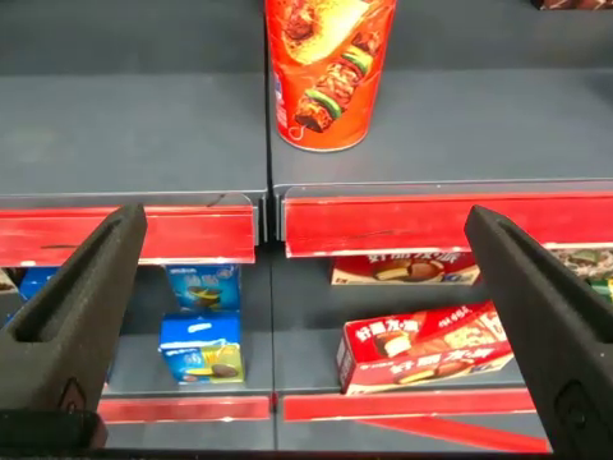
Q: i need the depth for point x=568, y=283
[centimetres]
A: 9.4 centimetres
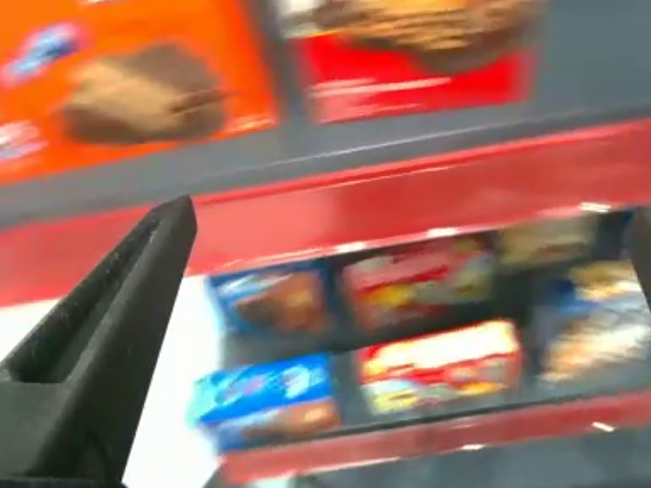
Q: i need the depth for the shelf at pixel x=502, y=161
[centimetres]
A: 23.4 centimetres
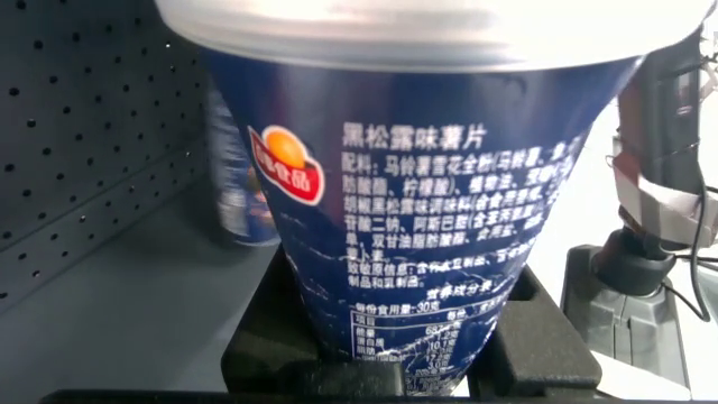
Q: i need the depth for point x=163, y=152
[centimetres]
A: 37.7 centimetres
